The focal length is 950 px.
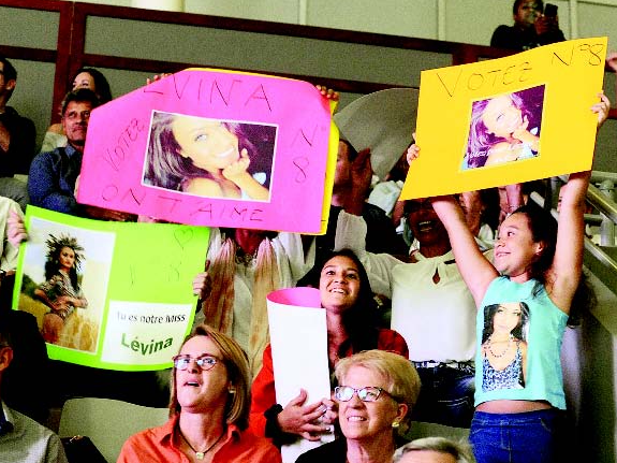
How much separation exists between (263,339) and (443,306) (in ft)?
1.95

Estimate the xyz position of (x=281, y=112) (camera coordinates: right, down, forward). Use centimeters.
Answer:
(-9, -39, 312)

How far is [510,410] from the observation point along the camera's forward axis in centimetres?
243

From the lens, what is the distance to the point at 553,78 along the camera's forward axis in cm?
274

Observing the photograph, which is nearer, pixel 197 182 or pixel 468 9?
pixel 197 182

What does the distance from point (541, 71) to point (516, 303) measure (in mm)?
713

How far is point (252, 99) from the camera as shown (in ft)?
10.3

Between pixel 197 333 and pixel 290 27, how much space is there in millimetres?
2604

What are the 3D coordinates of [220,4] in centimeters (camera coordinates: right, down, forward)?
(-62, -159, 670)

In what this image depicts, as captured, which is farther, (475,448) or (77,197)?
(77,197)

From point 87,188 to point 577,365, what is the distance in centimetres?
160

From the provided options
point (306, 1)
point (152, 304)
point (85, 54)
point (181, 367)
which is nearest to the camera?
point (181, 367)

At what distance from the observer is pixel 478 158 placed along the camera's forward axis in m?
2.79

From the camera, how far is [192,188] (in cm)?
302

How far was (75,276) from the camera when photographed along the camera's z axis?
9.75ft

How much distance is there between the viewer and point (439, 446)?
6.52 ft

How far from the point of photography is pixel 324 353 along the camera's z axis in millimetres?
2646

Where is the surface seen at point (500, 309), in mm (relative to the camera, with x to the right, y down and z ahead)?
(514, 210, 2544)

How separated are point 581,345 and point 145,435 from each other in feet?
4.21

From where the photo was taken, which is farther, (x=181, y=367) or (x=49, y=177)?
(x=49, y=177)

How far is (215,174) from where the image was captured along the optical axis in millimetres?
3048

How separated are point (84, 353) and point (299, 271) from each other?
78 centimetres

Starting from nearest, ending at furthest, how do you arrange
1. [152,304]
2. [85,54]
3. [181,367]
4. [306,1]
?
1. [181,367]
2. [152,304]
3. [85,54]
4. [306,1]
